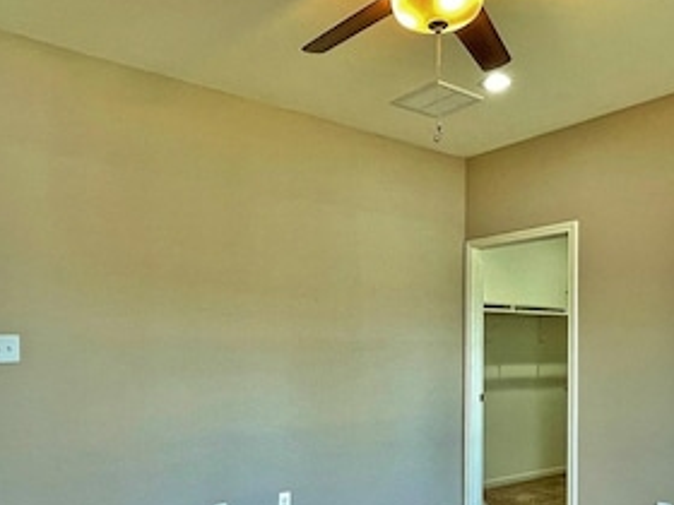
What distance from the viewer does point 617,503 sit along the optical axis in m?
3.50

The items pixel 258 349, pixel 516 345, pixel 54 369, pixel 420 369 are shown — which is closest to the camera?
pixel 54 369

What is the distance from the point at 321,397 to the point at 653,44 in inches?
99.8

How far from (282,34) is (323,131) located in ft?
3.59

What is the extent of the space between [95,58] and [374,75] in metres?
1.36

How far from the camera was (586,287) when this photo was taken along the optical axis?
3880 mm

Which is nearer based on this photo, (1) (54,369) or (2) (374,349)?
(1) (54,369)

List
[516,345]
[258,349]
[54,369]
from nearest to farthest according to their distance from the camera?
[54,369] → [258,349] → [516,345]

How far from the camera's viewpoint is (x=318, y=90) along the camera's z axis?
3.68 meters

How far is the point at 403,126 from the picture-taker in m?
4.23

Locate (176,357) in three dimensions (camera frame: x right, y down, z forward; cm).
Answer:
(-84, 58, 340)

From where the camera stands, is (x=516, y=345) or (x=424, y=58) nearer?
(x=424, y=58)

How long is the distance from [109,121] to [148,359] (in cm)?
119

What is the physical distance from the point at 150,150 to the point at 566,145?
2505mm

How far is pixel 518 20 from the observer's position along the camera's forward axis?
113 inches

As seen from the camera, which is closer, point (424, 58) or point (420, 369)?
point (424, 58)

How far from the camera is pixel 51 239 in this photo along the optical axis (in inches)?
124

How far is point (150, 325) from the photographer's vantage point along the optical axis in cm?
334

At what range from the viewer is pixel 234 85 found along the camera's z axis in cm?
366

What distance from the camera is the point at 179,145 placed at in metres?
3.57

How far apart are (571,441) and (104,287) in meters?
2.83

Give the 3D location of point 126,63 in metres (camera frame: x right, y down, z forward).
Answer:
(-1.02, -0.88, 3.43)

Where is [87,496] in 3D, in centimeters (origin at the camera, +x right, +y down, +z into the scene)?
(-121, 120, 302)
